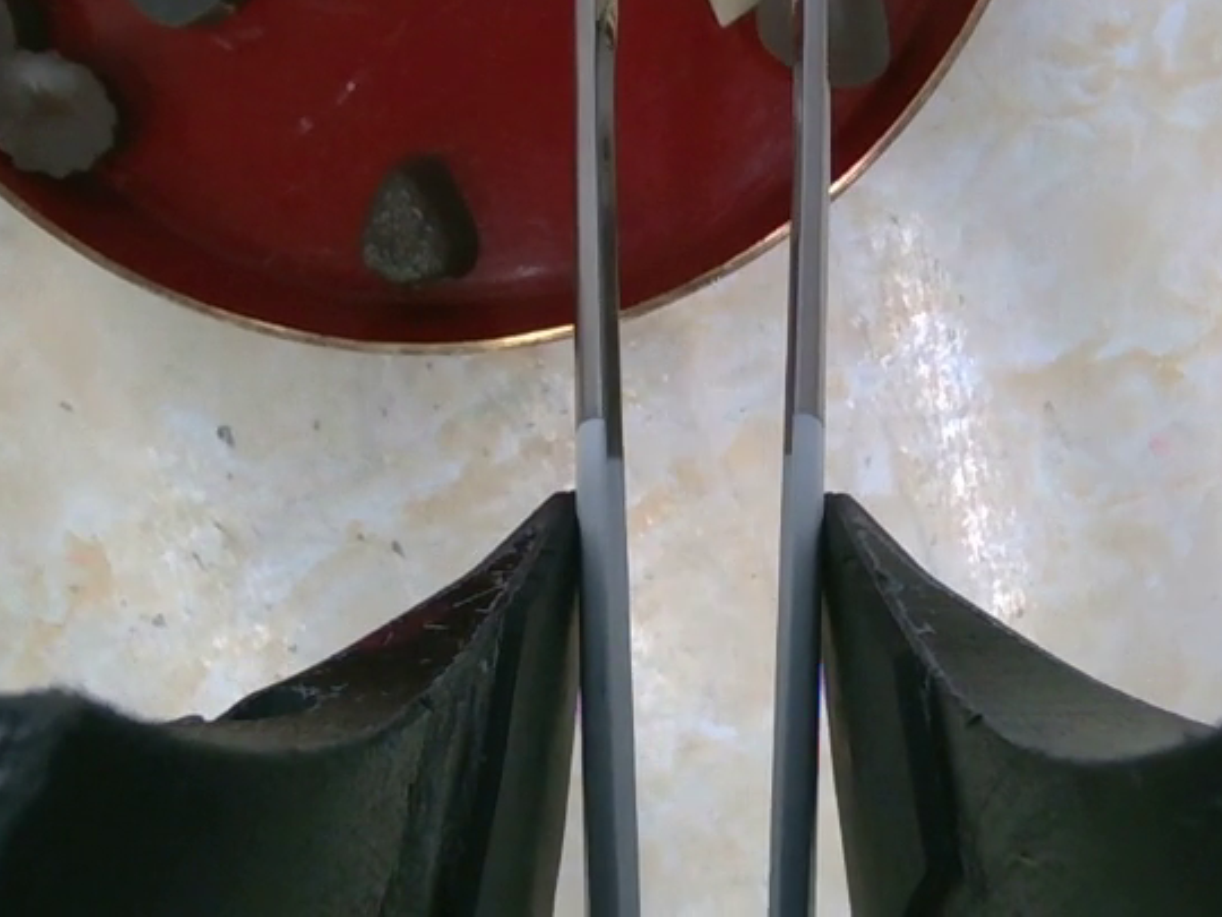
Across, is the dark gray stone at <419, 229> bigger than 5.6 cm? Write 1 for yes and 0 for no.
0
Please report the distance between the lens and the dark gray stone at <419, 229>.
24.2 cm
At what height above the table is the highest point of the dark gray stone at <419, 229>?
2.1 cm
